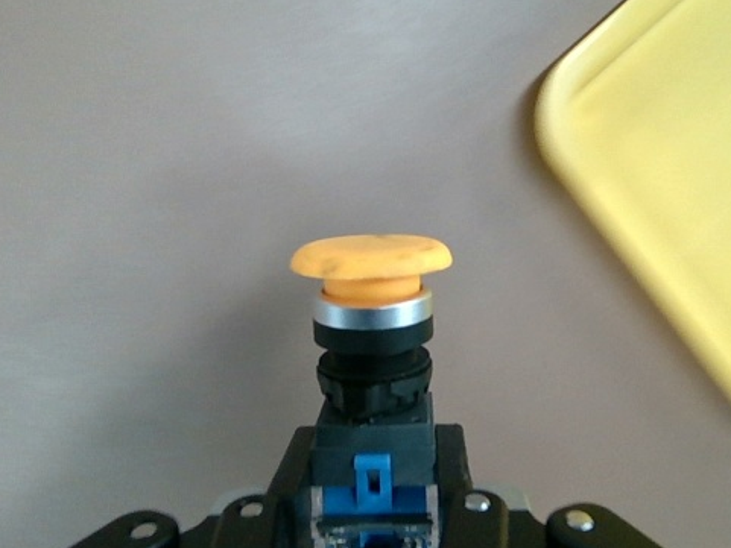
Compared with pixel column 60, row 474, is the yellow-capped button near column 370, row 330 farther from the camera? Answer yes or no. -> no
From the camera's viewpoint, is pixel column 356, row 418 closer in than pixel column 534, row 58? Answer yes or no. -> yes
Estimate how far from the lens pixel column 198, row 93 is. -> Somewhere near 28.2 centimetres.
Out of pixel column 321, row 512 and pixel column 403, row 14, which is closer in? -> Pixel column 321, row 512, by the look of it.
